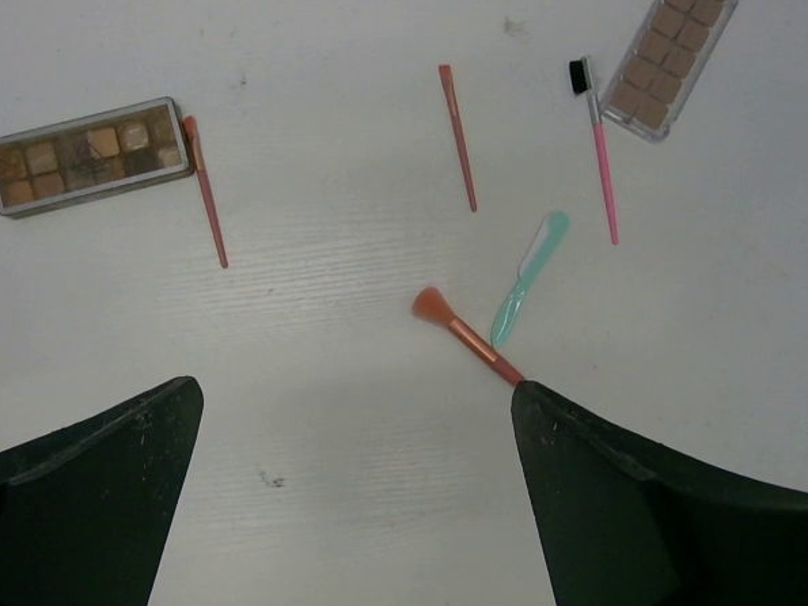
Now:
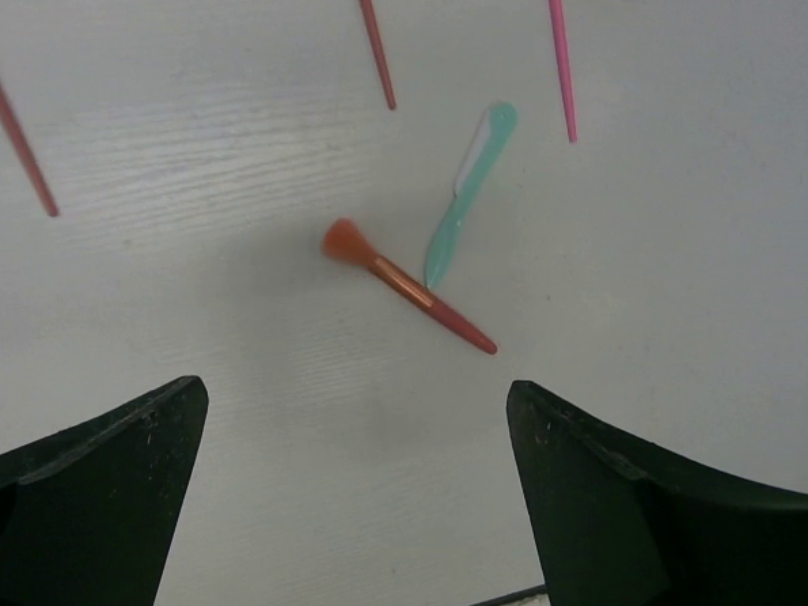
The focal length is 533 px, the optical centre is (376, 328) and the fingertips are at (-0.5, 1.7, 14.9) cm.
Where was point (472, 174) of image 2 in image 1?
[532, 262]
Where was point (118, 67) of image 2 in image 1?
[285, 172]
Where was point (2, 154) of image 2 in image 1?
[200, 223]
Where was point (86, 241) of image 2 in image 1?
[242, 287]
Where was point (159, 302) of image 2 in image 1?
[285, 338]
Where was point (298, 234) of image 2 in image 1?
[395, 296]
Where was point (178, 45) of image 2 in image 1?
[327, 161]
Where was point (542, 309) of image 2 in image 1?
[589, 375]
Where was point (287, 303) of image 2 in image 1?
[380, 348]
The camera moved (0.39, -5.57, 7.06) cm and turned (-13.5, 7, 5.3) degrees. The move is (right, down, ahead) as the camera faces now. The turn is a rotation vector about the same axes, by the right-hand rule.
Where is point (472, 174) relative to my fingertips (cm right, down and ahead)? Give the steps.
In image 1: (532, 262)
Lens distortion: small
Without the rotation = (532, 262) rotated by (13.5, -7, -5.3) degrees = (458, 120)
Parallax in y = 120 - 174 = -54 px
Pixels from centre = 120 - 328 = -208 px
Depth = (focal length * move down - pixels from centre * move ahead) / parallax = (533 * (-5.57) - (-208) * 7.06) / (-54) = (-2968.81 - (-1468.48)) / (-54) = -1500.33 / (-54) = 27.8 cm
Right of the camera = (x - centre x) * depth / focal length = (472 - 376) * 27.8 / 533 = 5.0 cm
Down from the camera = (y - centre y) * depth / focal length = (174 - 328) * 27.8 / 533 = -8.0 cm
Offset = (right, down, depth) - fingertips = (5.0, -8.0, 27.8) - (-0.5, 1.7, 14.9) = (5.5, -9.7, 12.9) cm
Would closing now pinch that exact spot? no
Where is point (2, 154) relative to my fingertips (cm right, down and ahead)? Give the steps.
In image 1: (200, 223)
Lens distortion: small
Without the rotation = (200, 223) rotated by (13.5, -7, -5.3) degrees = (90, 97)
Parallax in x = 90 - 2 = 88 px
Pixels from centre = 90 - 376 = -286 px
Depth = (focal length * move right - pixels from centre * move ahead) / parallax = (533 * 0.39 - (-286) * 7.06) / 88 = (207.87 - (-2019.16)) / 88 = 2227.03 / 88 = 25.3 cm
Right of the camera ~ -18.1 cm
Down from the camera ~ -8.4 cm
Offset = (right, down, depth) - fingertips = (-18.1, -8.4, 25.3) - (-0.5, 1.7, 14.9) = (-17.6, -10.1, 10.4) cm
Would closing now pinch that exact spot? no
